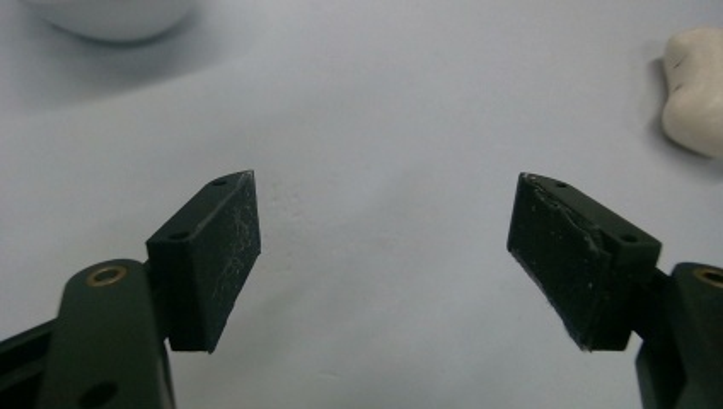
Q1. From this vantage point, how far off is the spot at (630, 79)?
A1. 23.9cm

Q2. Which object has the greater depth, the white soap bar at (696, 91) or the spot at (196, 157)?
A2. the white soap bar at (696, 91)

